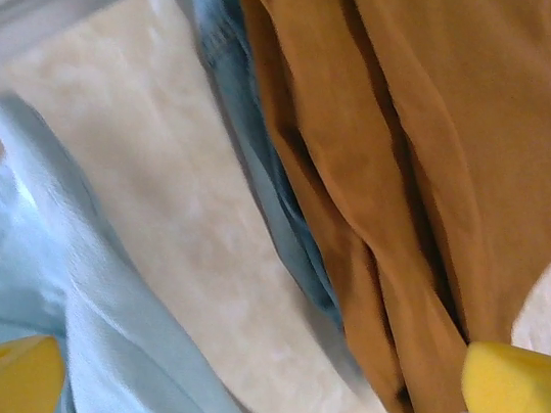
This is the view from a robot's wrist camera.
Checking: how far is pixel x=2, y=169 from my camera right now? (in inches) 6.8 in
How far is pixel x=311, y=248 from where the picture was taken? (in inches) 10.1 in
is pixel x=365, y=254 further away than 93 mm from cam Yes
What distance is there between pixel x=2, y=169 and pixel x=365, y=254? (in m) 0.177 m
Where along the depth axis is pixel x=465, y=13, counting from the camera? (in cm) 22.2 cm
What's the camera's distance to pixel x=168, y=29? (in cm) 22.3 cm
